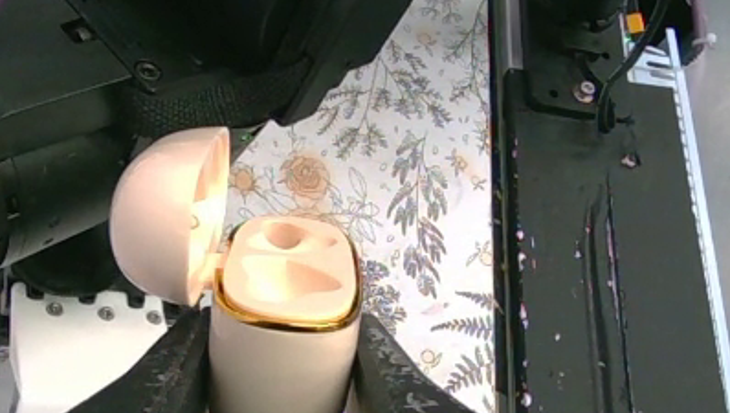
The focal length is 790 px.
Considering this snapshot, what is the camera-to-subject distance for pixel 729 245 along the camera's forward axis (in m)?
0.516

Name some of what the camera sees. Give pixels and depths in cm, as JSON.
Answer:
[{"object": "case lid", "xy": [169, 215], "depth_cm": 11.1}]

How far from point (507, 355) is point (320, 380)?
0.349m

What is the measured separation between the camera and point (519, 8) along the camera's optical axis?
567 millimetres

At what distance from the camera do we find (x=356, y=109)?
0.498 m

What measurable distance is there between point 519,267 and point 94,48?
32.7 centimetres

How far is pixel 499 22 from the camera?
567 millimetres

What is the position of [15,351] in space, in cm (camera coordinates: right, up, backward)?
(-12.9, -5.3, -27.7)

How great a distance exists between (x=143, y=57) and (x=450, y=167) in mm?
312

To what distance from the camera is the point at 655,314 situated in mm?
478

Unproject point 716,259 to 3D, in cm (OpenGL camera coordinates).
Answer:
(21.6, -3.3, -50.8)

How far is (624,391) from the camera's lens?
0.452 m

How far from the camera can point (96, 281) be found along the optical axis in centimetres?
29.1

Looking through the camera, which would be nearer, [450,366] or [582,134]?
[450,366]

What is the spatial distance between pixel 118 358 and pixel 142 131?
0.119m

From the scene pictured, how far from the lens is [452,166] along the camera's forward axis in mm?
496

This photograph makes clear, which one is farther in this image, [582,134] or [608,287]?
[582,134]

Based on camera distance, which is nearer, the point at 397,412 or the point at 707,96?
the point at 397,412
